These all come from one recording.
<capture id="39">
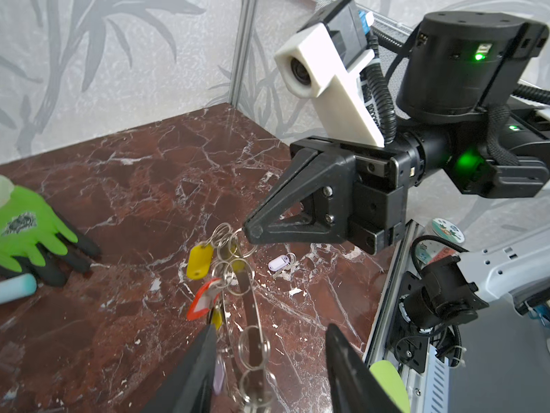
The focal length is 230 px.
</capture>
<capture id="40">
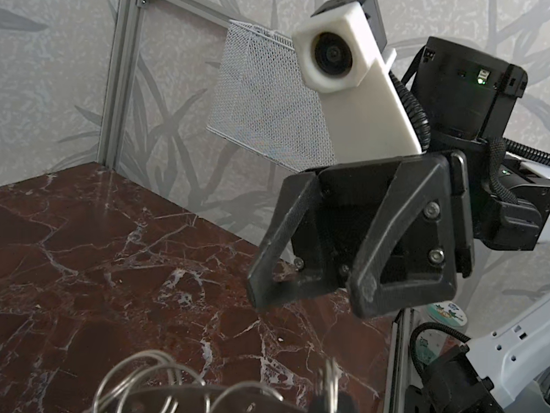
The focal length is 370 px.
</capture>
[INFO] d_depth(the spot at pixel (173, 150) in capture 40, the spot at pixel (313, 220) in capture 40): 661 millimeters
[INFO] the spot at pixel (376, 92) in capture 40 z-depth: 184 millimeters
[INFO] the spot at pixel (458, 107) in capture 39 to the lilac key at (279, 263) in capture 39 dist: 366 millimeters
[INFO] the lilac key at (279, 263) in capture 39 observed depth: 466 millimeters
